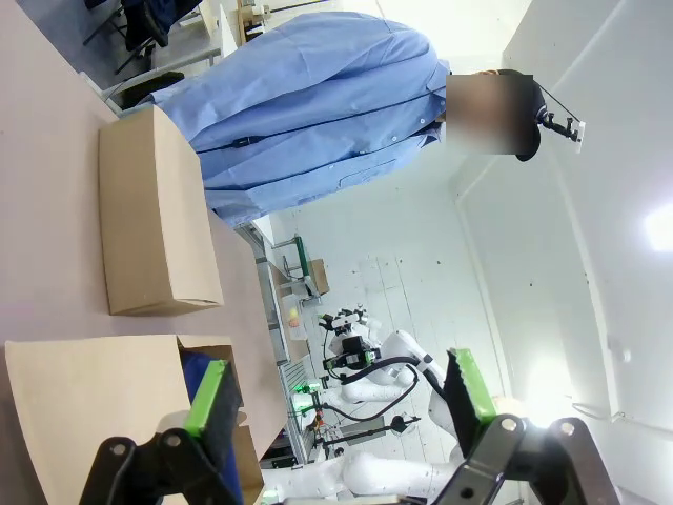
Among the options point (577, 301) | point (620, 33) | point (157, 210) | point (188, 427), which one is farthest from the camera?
point (577, 301)

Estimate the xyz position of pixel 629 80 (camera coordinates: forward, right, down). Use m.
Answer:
(1.270, 1.374, -0.834)

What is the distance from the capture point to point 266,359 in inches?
41.87

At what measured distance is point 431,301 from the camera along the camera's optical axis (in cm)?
347.2

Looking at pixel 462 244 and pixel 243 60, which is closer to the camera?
pixel 243 60

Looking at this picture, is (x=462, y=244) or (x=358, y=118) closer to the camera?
(x=358, y=118)

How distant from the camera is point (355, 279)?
3.573 m

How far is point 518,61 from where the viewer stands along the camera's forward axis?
209.9 centimetres

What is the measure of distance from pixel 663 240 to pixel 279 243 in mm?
2094

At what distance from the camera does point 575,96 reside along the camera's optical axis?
170.1cm

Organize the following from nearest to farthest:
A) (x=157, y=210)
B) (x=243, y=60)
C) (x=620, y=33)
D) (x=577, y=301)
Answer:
(x=157, y=210) → (x=243, y=60) → (x=620, y=33) → (x=577, y=301)

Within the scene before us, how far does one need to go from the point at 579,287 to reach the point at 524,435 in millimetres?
2419

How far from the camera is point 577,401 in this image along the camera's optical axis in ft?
6.977

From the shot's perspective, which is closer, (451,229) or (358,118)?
(358,118)

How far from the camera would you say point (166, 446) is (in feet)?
0.285

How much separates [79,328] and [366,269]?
10.875ft

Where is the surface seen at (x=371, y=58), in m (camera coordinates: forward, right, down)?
(0.629, 0.064, -0.363)

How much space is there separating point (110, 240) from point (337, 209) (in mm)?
3391

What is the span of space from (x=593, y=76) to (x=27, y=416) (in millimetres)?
2287

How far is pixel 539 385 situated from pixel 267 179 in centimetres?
283.2

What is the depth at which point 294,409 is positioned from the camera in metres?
1.970

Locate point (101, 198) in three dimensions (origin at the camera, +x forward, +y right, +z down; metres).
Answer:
(0.383, -0.274, -0.070)

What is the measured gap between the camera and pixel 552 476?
0.078 metres
